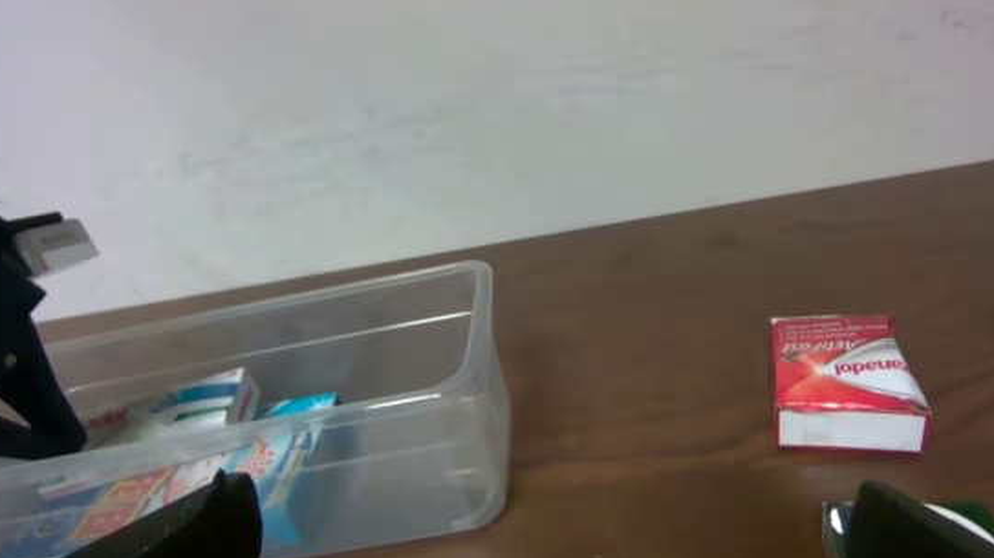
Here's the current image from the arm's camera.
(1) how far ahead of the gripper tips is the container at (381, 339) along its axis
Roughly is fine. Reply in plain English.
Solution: Along where the gripper points, the separation between its tips and the container at (381, 339) is 0.25 metres.
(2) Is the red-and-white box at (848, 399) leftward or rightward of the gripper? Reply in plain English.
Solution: Relative to my fingers, the red-and-white box is on my right.
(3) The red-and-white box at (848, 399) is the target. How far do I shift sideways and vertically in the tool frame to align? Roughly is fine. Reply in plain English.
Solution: The in-plane displacement from the gripper axis to the red-and-white box at (848, 399) amounts to 0.15 metres right and 0.09 metres down.
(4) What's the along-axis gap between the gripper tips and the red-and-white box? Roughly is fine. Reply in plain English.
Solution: The gripper's remaining advance to be level with the red-and-white box is 0.18 metres.
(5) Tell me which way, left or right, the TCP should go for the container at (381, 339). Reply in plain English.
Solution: Relative to my fingers, the container at (381, 339) is on my left.
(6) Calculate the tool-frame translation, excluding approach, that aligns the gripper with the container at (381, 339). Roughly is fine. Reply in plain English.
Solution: To center the container at (381, 339) on the tool axis, the gripper moves 0.11 metres left and 0.10 metres down.
